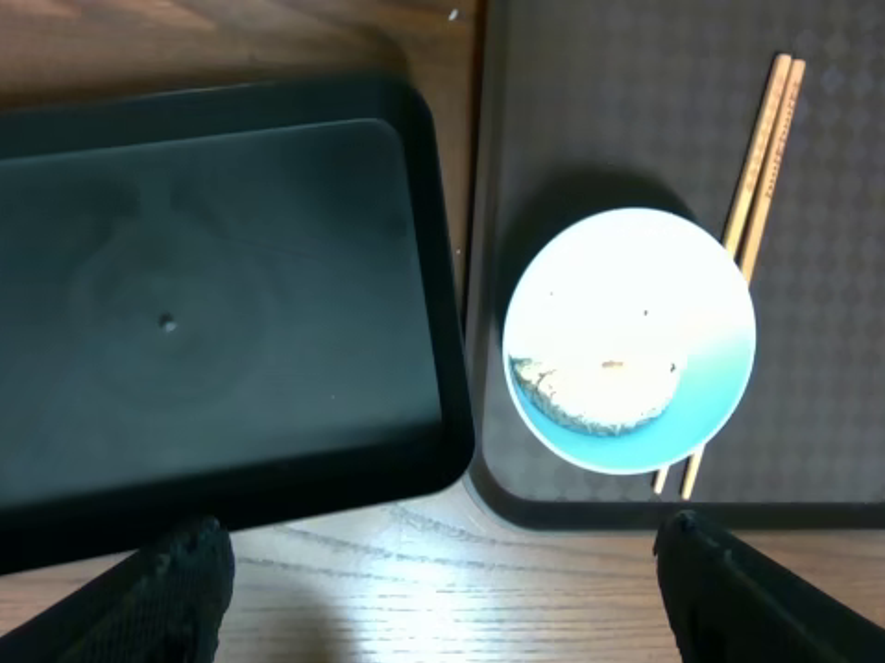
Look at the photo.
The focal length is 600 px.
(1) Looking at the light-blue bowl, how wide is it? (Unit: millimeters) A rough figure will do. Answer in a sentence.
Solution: A grasp on the light-blue bowl requires a jaw opening of about 117mm.
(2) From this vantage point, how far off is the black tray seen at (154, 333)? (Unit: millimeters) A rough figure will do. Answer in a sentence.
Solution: Relative to the camera, the black tray seen at (154, 333) sits at a depth of 288mm.
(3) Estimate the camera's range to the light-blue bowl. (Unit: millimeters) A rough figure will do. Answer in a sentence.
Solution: The camera sees the light-blue bowl at a depth of 294mm.
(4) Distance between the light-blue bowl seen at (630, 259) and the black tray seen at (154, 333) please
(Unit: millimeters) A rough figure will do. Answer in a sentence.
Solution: Measured point to point, the light-blue bowl seen at (630, 259) and the black tray seen at (154, 333) are 234mm apart.
